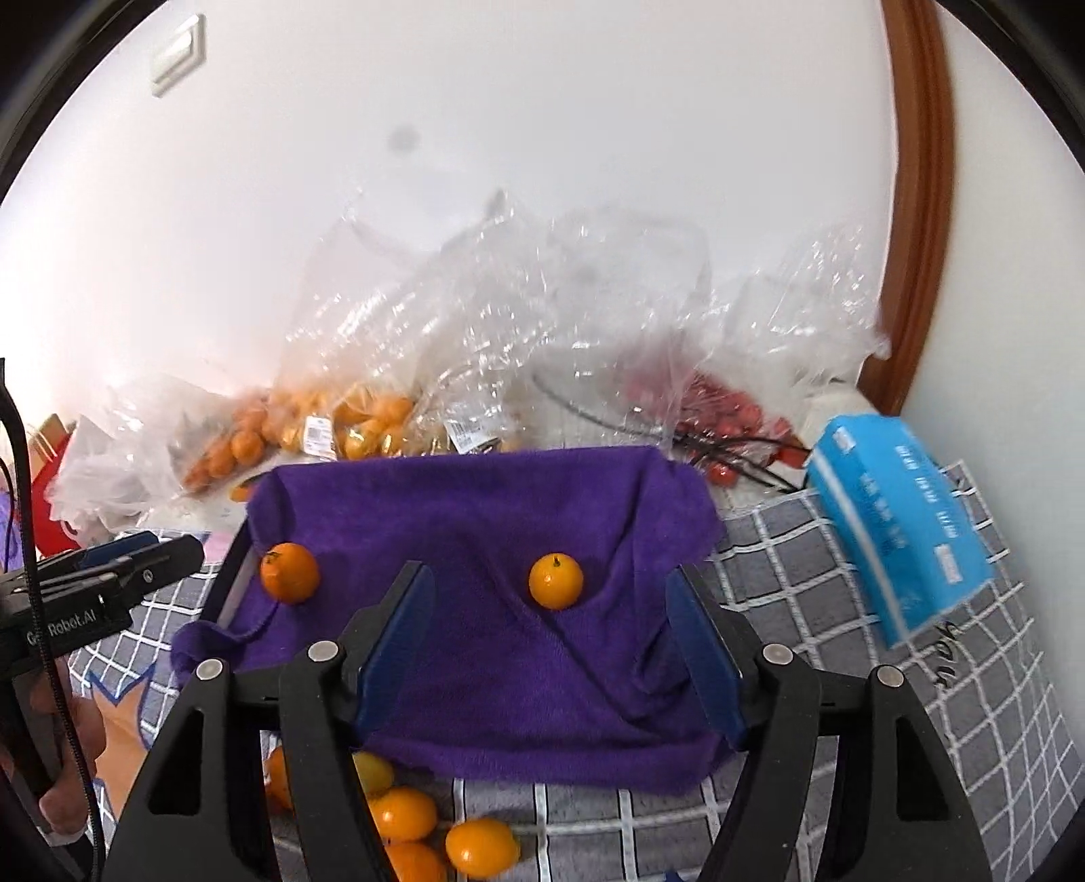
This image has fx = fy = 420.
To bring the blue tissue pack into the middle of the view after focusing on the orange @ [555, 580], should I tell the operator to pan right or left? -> right
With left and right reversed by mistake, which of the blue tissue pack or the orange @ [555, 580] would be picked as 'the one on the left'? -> the blue tissue pack
